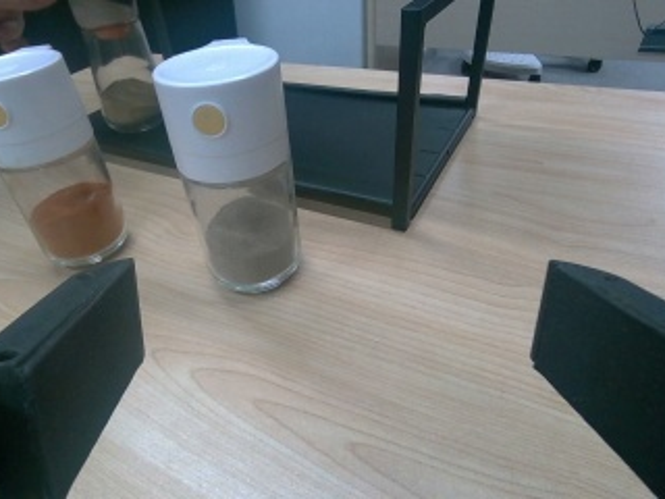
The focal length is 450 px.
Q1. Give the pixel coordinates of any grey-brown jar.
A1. (235, 165)

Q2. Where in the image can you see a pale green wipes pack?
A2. No pale green wipes pack visible.

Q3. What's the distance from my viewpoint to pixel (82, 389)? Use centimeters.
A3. 6.8cm.

